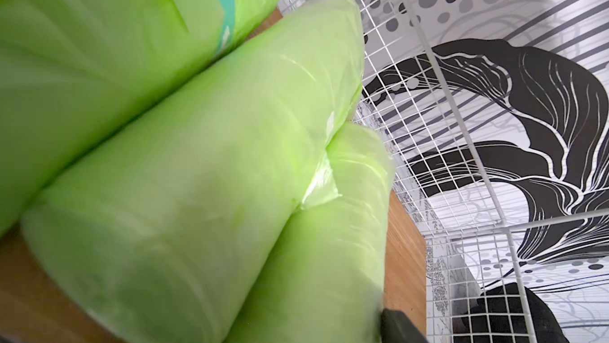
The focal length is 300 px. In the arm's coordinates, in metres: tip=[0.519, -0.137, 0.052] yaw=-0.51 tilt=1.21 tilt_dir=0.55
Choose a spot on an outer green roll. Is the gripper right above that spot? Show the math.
Outer green roll: pixel (271, 103)
Going straight down, the gripper lands at: (293, 324)
Offset right in the image ≈ -0.032 m
Offset up in the image ≈ 0.053 m
Image right, in the arm's axes = (cos(yaw), sin(yaw)) = (cos(-0.51), sin(-0.51)) = (0.873, -0.488)
Image up, in the arm's axes = (-sin(yaw), cos(yaw)) = (0.488, 0.873)
Move = offset right · image right + offset up · image up = -0.032 · (0.873, -0.488) + 0.053 · (0.488, 0.873) = (-0.002, 0.062) m
Goal = tip + move = (0.519, -0.137) + (-0.002, 0.062) = (0.517, -0.075) m
Length of the move = √((-0.002)² + 0.062²) = 0.062 m
Lined up (within 0.02 m)? 0.062 ≥ 0.02, so no
